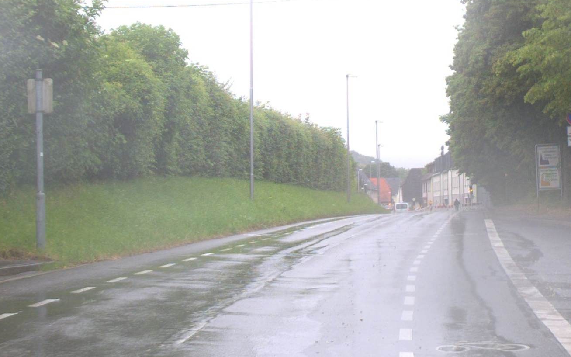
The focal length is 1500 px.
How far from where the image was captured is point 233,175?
185ft

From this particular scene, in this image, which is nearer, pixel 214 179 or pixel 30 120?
pixel 30 120

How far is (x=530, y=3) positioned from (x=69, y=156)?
75.6 feet

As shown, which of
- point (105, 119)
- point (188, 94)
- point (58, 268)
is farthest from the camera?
point (188, 94)

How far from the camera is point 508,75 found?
5303cm

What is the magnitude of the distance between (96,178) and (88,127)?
15.0 ft

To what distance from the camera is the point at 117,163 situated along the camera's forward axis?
37547mm

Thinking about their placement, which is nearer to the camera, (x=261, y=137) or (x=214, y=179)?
(x=214, y=179)

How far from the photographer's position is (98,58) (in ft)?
104

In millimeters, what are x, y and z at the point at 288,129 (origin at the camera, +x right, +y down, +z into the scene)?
(164, -2305, 70741)

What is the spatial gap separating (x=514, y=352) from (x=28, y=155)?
18152 mm

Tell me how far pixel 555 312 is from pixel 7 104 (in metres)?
13.5

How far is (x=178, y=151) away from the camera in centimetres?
4406

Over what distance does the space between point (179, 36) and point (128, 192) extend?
8413 mm

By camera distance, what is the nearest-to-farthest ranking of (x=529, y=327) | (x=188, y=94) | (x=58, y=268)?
(x=529, y=327) → (x=58, y=268) → (x=188, y=94)

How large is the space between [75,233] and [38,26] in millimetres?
4656

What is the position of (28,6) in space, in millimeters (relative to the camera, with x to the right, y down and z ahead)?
(-4927, -3273, 28800)

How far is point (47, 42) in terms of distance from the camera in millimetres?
29574

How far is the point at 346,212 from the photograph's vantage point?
226 ft

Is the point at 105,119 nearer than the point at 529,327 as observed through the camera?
No

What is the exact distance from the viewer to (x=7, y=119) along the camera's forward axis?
91.0 ft

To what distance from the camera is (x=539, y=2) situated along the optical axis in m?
50.3

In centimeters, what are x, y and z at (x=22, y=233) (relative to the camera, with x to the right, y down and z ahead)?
(-452, 94, 2585)
